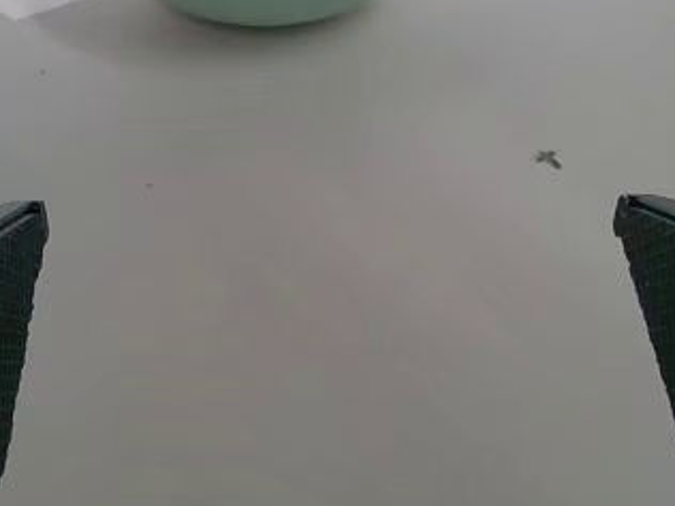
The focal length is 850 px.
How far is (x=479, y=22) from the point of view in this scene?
313 millimetres

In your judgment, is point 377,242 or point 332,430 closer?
point 332,430

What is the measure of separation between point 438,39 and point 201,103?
0.09 meters

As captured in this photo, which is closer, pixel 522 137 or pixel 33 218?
pixel 33 218

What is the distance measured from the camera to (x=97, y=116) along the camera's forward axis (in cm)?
25.8

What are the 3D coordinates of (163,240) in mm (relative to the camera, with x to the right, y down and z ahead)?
(-45, -3, 215)

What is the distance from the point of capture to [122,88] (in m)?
0.27

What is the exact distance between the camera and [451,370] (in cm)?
18.7

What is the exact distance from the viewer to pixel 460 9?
321mm

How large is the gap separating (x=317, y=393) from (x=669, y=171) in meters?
0.13

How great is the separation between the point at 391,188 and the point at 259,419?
84 millimetres

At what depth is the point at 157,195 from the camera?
22.9cm

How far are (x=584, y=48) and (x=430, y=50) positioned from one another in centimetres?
5.5

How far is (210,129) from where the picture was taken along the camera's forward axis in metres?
0.25

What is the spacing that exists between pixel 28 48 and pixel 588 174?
0.640ft

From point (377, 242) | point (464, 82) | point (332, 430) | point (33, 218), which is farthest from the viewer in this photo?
point (464, 82)

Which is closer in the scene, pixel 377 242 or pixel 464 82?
pixel 377 242

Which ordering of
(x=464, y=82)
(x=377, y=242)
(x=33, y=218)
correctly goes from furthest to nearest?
1. (x=464, y=82)
2. (x=377, y=242)
3. (x=33, y=218)

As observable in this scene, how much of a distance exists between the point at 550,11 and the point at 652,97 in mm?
66

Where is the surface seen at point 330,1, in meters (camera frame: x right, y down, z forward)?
(-0.002, -0.089, 0.291)

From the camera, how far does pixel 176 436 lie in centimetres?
17.0

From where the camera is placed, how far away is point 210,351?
18.8 centimetres

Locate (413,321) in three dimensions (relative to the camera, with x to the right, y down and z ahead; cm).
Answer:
(1.7, 1.5, 19.8)
